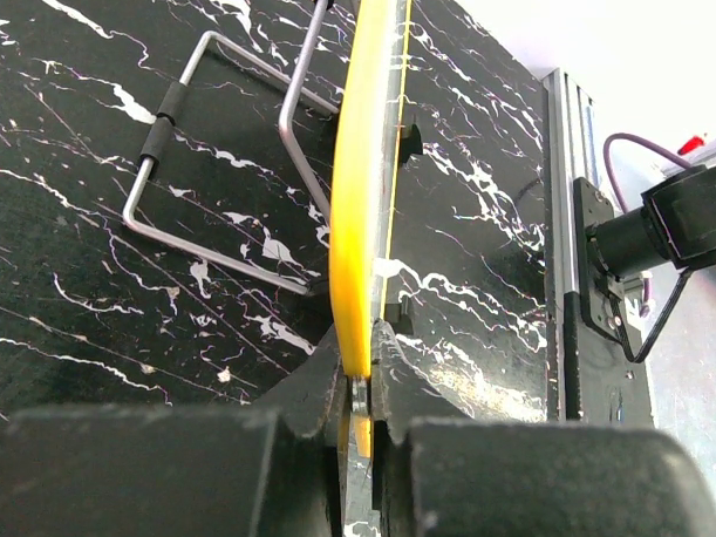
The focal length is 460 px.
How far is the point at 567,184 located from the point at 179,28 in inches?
16.82

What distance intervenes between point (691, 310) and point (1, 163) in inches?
29.19

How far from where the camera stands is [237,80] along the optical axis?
0.988 feet

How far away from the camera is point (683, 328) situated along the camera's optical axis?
0.57m

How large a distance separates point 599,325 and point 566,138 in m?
0.26

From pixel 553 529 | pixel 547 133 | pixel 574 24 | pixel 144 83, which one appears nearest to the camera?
pixel 553 529

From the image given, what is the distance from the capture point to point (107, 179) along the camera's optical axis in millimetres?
229

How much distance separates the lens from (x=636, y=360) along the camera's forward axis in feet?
1.48

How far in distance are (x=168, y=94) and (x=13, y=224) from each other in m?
0.11

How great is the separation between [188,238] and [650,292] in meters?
0.55

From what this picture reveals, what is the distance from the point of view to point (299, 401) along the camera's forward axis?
3.43 inches

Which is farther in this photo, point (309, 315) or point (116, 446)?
point (309, 315)

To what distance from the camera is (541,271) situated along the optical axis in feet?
1.42

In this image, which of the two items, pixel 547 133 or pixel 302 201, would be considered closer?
pixel 302 201

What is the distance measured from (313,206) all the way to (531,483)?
0.28m

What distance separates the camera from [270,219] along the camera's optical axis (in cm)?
27.7

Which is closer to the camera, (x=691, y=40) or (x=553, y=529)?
(x=553, y=529)

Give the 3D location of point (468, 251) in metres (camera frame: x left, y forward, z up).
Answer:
(-0.091, 0.376, 0.014)

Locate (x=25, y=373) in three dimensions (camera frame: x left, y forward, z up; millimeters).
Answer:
(134, 183, -42)

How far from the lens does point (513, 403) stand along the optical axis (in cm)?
34.2

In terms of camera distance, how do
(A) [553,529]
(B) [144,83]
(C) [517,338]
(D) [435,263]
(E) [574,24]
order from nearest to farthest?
(A) [553,529] < (B) [144,83] < (D) [435,263] < (C) [517,338] < (E) [574,24]

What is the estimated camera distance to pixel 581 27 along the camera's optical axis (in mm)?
601

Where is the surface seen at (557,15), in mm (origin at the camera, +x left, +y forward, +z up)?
(-261, 593, 331)
